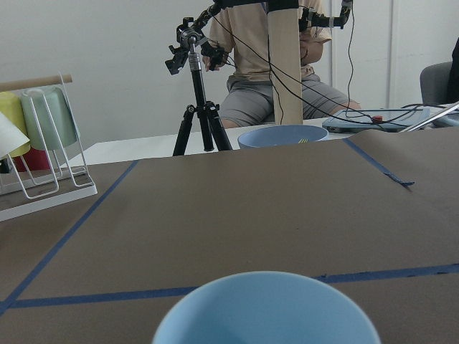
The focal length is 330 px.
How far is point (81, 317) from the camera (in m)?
0.26
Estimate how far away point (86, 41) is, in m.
2.28
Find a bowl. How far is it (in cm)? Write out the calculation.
Location: (277, 135)
Opposite edges: (238, 139), (326, 130)
Span in pixels = √((326 - 238)² + (139 - 130)²) = 88 px
Actual span ≈ 19.6 cm
Distance from the camera = focal length × actual span / span in pixels = 330 × 19.6 / 88 = 73.5 cm
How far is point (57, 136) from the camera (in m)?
0.49
